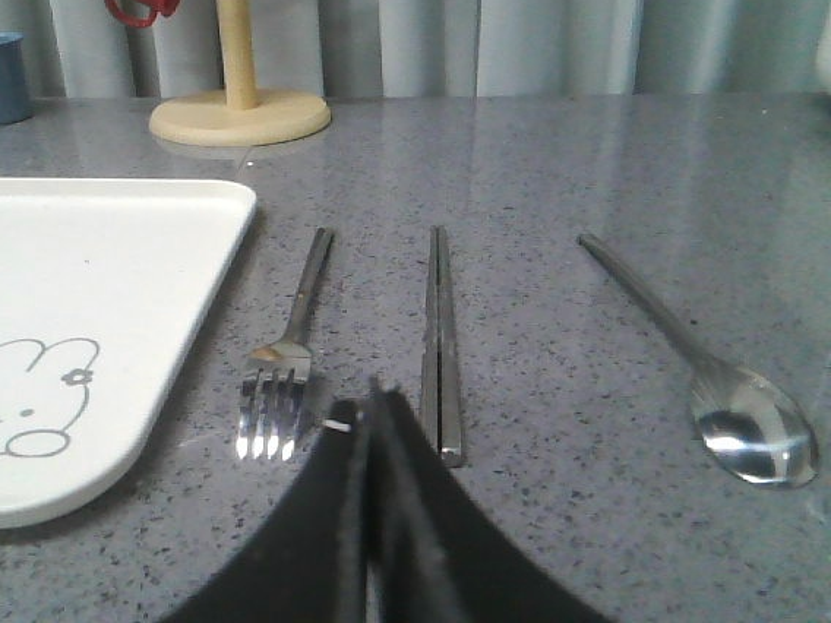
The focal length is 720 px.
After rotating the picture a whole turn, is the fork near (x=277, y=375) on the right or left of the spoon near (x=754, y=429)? left
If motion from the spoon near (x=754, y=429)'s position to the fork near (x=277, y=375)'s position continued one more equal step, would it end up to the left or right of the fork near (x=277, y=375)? left
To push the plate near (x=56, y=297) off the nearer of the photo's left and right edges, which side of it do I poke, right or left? right
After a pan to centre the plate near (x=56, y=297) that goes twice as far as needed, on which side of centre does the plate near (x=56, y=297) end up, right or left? right
